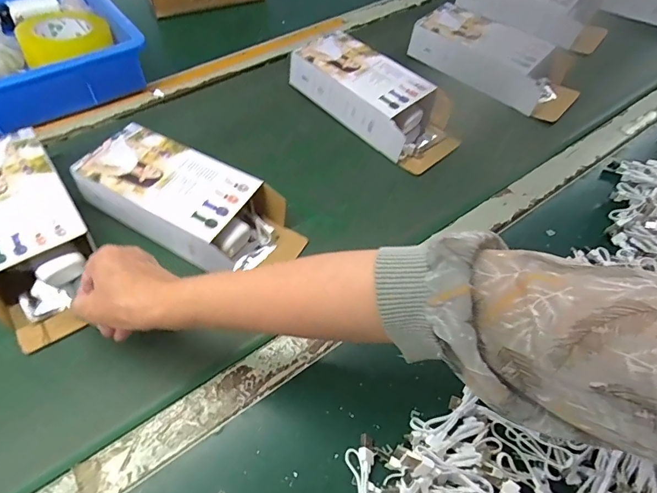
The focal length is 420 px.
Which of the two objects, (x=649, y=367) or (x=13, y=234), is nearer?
(x=649, y=367)

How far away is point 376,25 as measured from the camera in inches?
30.34

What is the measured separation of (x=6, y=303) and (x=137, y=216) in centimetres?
15.3

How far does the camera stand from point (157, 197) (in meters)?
0.441

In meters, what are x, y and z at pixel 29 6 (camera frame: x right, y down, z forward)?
(-0.500, -0.399, 0.695)

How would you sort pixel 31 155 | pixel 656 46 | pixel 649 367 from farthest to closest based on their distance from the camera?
1. pixel 656 46
2. pixel 31 155
3. pixel 649 367

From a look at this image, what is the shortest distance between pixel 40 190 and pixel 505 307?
1.485 ft

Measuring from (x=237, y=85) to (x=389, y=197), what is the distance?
0.304 m

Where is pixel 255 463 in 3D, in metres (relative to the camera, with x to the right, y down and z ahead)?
(-0.061, 0.179, 0.334)

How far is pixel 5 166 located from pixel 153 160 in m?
0.158

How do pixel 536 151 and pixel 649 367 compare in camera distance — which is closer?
pixel 649 367

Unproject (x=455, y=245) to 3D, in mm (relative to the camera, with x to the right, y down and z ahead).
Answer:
(75, 0, 255)

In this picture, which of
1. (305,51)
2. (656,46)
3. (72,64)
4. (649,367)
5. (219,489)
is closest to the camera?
(649,367)

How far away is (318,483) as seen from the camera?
0.331 meters

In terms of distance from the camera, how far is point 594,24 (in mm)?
786

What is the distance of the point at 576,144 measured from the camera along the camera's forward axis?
605 millimetres

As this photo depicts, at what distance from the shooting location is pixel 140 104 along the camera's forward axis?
59.4cm

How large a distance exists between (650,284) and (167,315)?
0.289 meters

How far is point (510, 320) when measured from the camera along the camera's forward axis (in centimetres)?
24.3

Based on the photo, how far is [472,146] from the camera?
685 millimetres

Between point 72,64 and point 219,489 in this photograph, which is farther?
point 72,64

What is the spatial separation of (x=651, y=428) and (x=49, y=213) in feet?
1.633

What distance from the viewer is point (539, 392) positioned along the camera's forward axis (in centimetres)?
24.5
